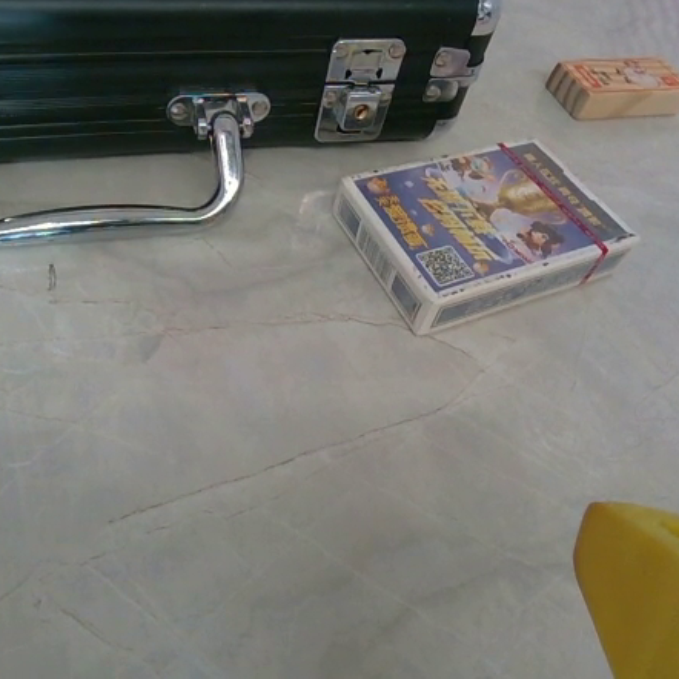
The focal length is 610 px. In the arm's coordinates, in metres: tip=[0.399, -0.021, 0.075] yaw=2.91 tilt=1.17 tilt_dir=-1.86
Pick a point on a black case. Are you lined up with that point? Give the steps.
Black case: at (122, 19)
Where the gripper would land, going straight down: (239, 631)
Offset right in the image ≈ -0.045 m
Offset up in the image ≈ 0.150 m
Image right, in the arm's axes = (cos(yaw), sin(yaw)) = (cos(2.91), sin(2.91)) = (-0.973, 0.230)
Image up, in the arm's axes = (-sin(yaw), cos(yaw)) = (-0.230, -0.973)
Move = offset right × image right + offset up × image up = -0.045 × (-0.973, 0.230) + 0.150 × (-0.230, -0.973) = (0.009, -0.156) m
Goal = tip + move = (0.399, -0.021) + (0.009, -0.156) = (0.408, -0.177) m
Distance to move = √(0.009² + (-0.156)²) = 0.156 m
Lined up (within 0.02 m)? 0.156 ≥ 0.02, so no
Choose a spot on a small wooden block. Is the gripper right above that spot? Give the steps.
Small wooden block: at (618, 86)
Where the gripper would land, going straight down: (239, 631)
Offset right in the image ≈ 0.169 m
Offset up in the image ≈ 0.227 m
Image right, in the arm's axes = (cos(yaw), sin(yaw)) = (cos(2.91), sin(2.91)) = (-0.973, 0.230)
Image up, in the arm's axes = (-sin(yaw), cos(yaw)) = (-0.230, -0.973)
Move = offset right × image right + offset up × image up = 0.169 × (-0.973, 0.230) + 0.227 × (-0.230, -0.973) = (-0.217, -0.182) m
Goal = tip + move = (0.399, -0.021) + (-0.217, -0.182) = (0.182, -0.203) m
Distance to move = √((-0.217)² + (-0.182)²) = 0.283 m
Lined up (within 0.02 m)? 0.283 ≥ 0.02, so no
